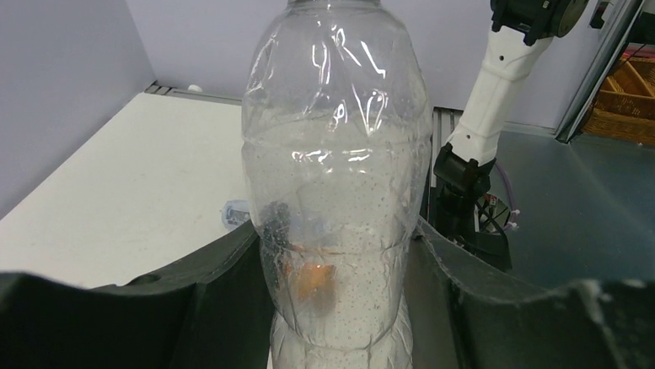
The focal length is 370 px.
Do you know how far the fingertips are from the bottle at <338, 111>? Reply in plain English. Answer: The Euclidean distance from the gripper fingertips to the bottle at <338, 111> is 3.1in.
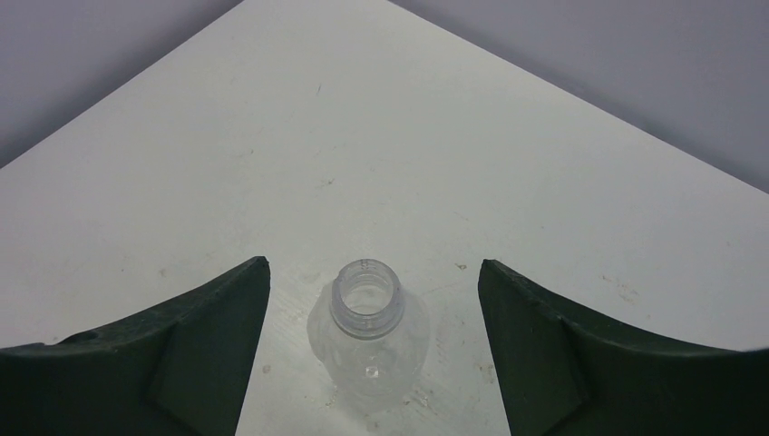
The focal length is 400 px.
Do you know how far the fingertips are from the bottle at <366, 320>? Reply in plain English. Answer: The Euclidean distance from the gripper fingertips to the bottle at <366, 320> is 0.8in.
